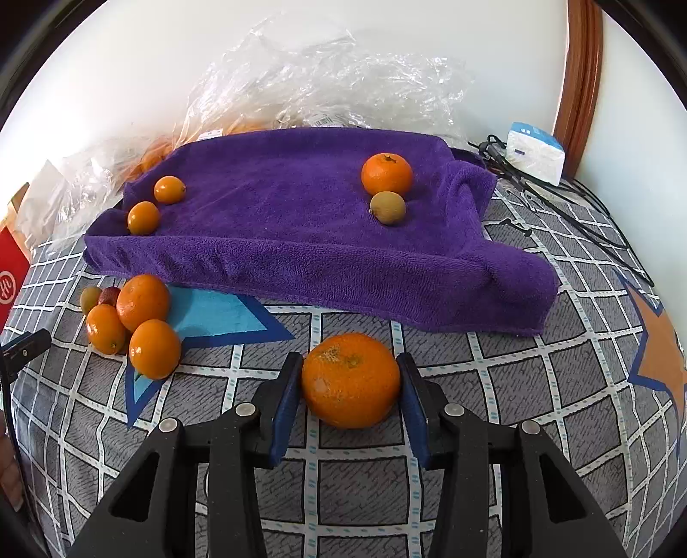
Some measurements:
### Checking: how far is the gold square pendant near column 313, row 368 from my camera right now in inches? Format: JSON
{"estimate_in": null}

### Of the small brownish fruit near column 387, row 207 and the spot at pixel column 457, row 446, which lies nearer to the camera? Format: JSON
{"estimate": "spot at pixel column 457, row 446"}

### Where in the image can you see a large orange? Format: JSON
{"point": [351, 381]}

### Could you estimate how far the spot at pixel column 308, row 289 is from the camera in inches? Format: JSON
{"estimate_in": 5.4}

### Locate a mandarin and estimate the distance from the camera (inches). Format: JSON
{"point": [387, 174], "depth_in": 7.3}

